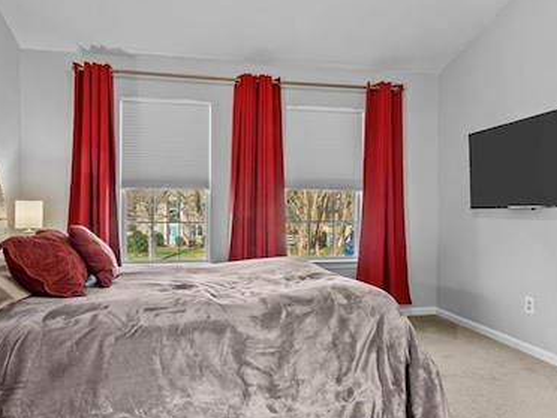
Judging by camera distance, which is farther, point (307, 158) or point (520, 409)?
point (307, 158)

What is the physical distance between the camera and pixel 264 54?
4.17 m

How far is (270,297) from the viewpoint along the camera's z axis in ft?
5.79

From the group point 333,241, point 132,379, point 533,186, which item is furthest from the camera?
point 333,241

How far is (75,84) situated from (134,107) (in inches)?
20.9

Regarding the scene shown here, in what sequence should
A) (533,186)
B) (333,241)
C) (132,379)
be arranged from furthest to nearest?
(333,241) → (533,186) → (132,379)

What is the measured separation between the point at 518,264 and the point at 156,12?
3.59 metres

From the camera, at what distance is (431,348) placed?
356 cm

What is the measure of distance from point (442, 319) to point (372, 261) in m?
0.93

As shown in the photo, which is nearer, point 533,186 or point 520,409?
point 520,409

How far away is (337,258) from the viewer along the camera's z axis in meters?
4.59

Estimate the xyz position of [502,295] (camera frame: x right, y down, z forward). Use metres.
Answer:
(1.90, 0.74, 3.80)

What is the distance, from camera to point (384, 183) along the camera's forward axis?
443 cm

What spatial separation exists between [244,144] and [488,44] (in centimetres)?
237

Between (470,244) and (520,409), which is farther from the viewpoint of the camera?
(470,244)

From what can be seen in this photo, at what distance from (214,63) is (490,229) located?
9.74 feet

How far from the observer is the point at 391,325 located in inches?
69.3

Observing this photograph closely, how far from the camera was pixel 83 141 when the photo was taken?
377cm

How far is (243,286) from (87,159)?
95.0 inches

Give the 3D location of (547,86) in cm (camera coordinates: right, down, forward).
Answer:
(202, -92, 341)

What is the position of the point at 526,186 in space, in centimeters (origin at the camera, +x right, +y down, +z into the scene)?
(187, -17, 340)

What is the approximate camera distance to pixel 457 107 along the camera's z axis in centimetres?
445

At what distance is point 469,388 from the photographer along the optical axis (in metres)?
2.76
